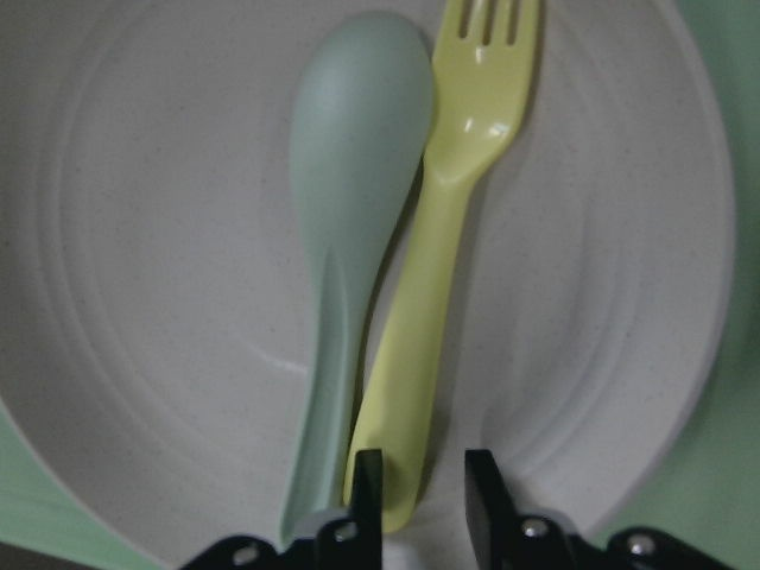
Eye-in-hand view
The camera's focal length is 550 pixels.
Operator: Can you confirm the jaws are lined up with the off-white plate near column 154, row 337 to within 4 centimetres?
Robot: no
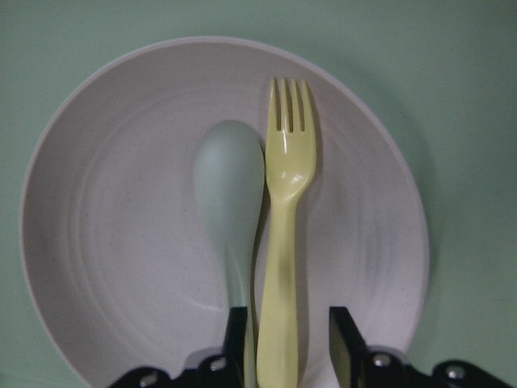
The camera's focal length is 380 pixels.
Operator: Can you confirm the jaws are lined up with the fork to within 3 centimetres?
Robot: no
